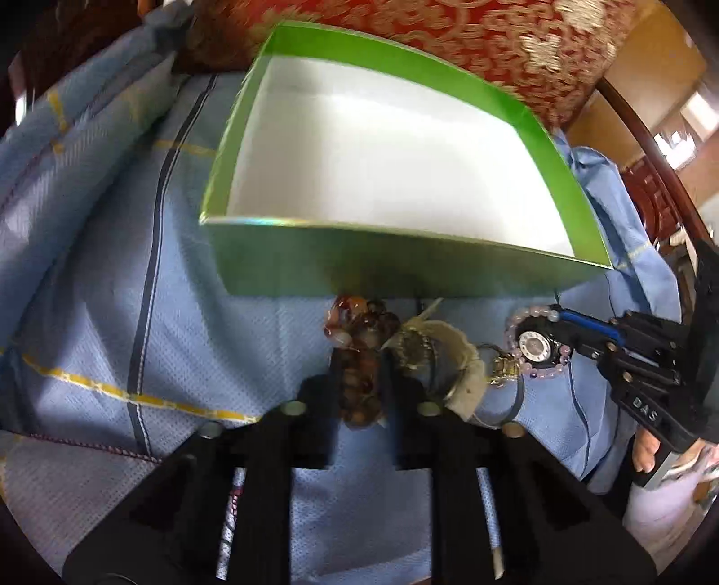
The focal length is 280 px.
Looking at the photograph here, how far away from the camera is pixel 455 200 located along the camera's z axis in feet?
0.720

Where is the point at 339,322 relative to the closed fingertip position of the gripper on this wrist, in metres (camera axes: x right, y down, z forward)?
(-0.010, -0.016, 0.011)

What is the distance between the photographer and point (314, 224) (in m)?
0.085

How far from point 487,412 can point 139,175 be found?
0.286m

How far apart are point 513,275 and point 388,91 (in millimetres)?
207

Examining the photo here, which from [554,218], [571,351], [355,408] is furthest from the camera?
[554,218]

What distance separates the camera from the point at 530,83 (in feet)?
0.626

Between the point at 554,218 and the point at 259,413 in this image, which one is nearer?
the point at 259,413

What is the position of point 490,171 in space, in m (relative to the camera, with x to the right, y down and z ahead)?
(0.140, -0.122, 0.254)

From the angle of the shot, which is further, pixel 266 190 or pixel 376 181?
pixel 376 181

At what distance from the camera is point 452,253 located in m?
0.112

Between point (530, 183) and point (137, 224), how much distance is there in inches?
13.72

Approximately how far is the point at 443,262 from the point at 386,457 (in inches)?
4.20

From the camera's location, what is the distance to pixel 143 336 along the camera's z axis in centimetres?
11.1

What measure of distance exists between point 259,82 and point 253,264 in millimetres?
133

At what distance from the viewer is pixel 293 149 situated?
0.185 m

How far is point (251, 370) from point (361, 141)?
0.192 meters

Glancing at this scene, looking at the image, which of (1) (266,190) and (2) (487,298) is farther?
(2) (487,298)

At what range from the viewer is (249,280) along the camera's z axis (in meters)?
0.120

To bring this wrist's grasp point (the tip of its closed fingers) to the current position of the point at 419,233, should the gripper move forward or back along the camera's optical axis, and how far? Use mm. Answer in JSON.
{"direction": "back", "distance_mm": 34}

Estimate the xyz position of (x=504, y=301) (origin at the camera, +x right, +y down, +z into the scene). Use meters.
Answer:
(0.117, 0.012, 0.200)

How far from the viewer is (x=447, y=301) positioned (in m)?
0.182

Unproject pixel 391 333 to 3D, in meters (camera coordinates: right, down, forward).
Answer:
(0.017, 0.024, 0.140)

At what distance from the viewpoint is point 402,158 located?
0.715 feet

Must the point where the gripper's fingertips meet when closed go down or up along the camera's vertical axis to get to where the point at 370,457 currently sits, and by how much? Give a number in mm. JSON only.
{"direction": "down", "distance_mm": 56}

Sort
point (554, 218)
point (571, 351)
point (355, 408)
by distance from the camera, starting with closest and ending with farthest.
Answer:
point (355, 408)
point (571, 351)
point (554, 218)

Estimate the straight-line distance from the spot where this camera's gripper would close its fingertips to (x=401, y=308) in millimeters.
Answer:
51
